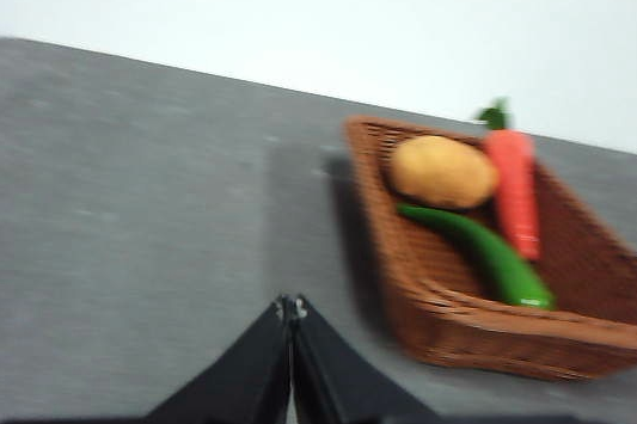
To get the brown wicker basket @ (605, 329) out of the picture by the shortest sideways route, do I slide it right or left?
right
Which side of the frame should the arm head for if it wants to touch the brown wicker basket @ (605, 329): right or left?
right
